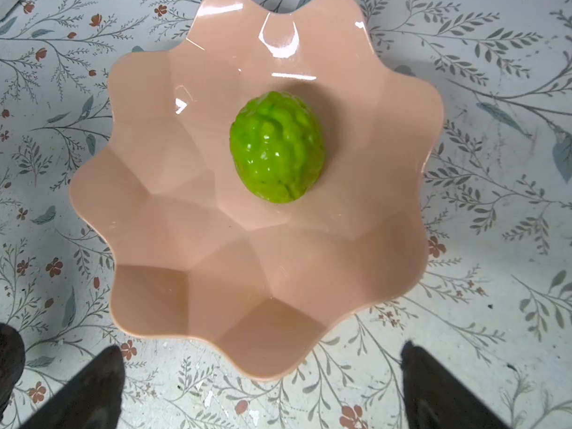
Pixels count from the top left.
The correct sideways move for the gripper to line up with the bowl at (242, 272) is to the left.
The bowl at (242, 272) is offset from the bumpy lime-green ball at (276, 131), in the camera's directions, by 2.5 centimeters to the left, 9.3 centimeters down and 3.6 centimeters forward.
